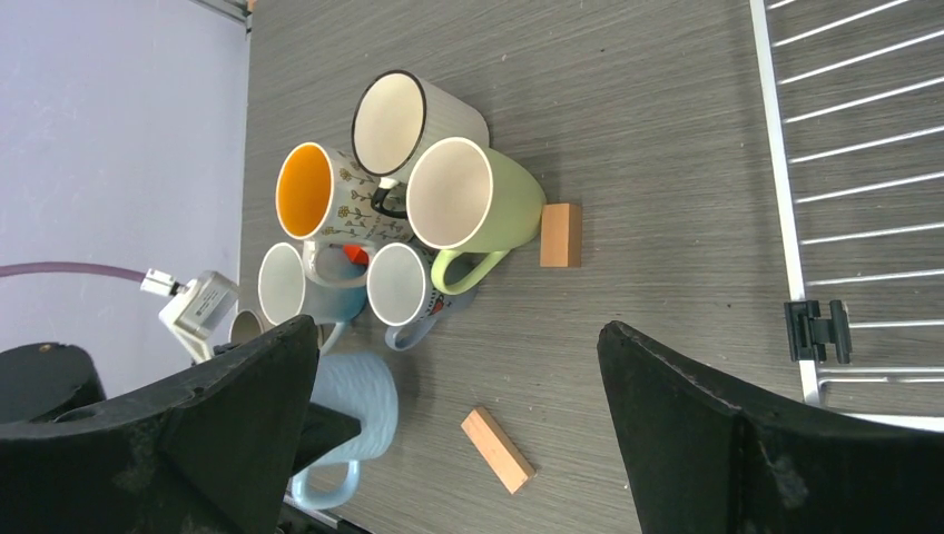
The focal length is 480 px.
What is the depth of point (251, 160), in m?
0.716
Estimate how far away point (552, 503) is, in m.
0.398
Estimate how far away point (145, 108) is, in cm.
69.3
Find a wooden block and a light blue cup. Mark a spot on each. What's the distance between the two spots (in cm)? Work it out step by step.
Wooden block: at (487, 434), depth ~ 42.3 cm
Light blue cup: at (293, 295), depth ~ 51.1 cm
Gap in the image plane ~ 23.4 cm
Depth gap = 51.1 - 42.3 = 8.8 cm
Total distance = sqrt(gap in the image plane**2 + depth gap**2) = sqrt(23.4**2 + 8.8**2) = 25.0 cm
